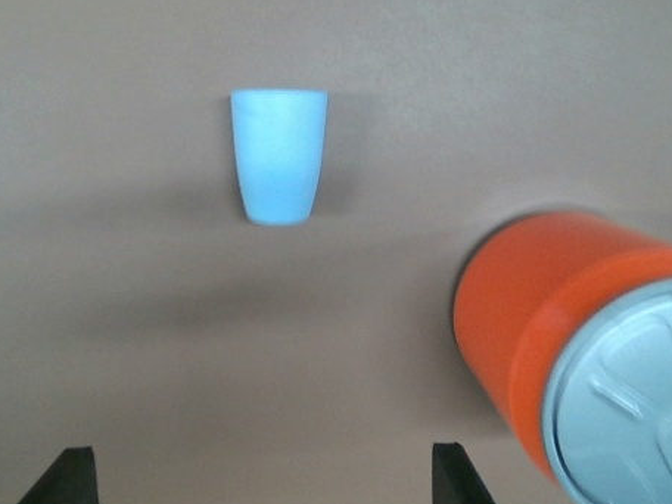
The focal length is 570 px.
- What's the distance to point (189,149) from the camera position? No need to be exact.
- I'd say 0.50 m.
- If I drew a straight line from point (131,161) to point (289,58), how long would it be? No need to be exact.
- Roughly 0.17 m in a straight line.
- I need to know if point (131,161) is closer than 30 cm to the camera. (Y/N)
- N.
